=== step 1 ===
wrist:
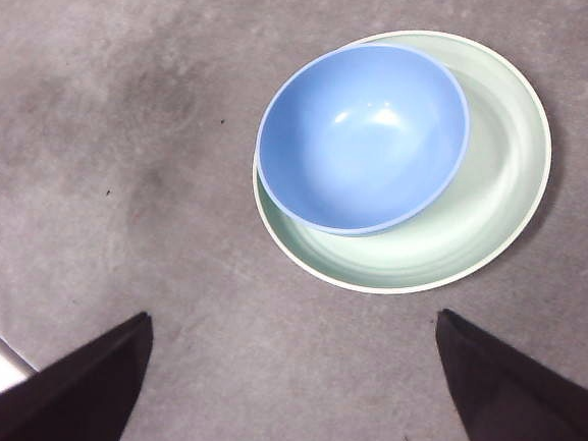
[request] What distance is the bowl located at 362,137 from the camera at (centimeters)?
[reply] 35.4
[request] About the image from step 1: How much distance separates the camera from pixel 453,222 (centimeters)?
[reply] 30.9
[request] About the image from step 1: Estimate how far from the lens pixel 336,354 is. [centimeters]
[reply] 30.5
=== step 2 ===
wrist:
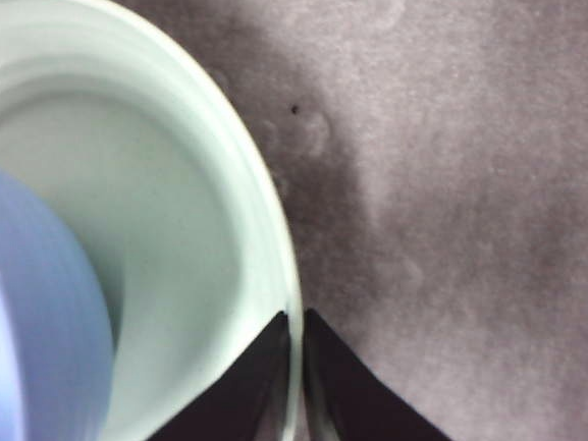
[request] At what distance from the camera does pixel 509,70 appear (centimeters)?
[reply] 12.7
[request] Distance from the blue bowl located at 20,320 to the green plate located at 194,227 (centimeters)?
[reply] 5.4
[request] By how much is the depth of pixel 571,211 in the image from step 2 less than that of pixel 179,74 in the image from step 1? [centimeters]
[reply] 31.4
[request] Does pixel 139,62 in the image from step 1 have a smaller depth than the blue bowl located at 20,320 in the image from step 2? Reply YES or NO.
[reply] NO
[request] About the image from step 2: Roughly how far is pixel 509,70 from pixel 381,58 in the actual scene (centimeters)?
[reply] 3.5
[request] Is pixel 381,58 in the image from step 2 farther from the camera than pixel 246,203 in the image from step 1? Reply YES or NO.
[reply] NO
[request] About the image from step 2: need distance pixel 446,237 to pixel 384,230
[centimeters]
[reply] 1.7
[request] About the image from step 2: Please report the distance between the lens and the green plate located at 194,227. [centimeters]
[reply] 14.1
